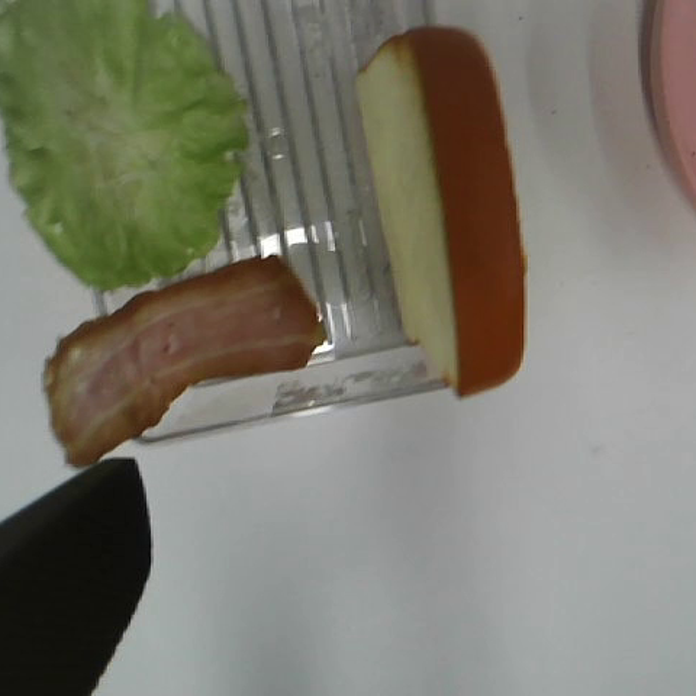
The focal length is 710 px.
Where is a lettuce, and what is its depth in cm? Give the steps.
Location: (123, 116)
Edge pixels: (9, 158), (238, 97)
Apparent size = sqrt((238 - 9)^2 + (158 - 97)^2) = 237 px
True size ≈ 8.6 cm
Depth = focal length * true size / apparent size = 710 * 8.6 / 237 = 25.8 cm
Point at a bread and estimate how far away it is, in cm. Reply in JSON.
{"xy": [427, 87], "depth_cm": 17.5}
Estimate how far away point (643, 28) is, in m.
0.30
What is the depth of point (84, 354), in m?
0.23
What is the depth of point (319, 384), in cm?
30.0
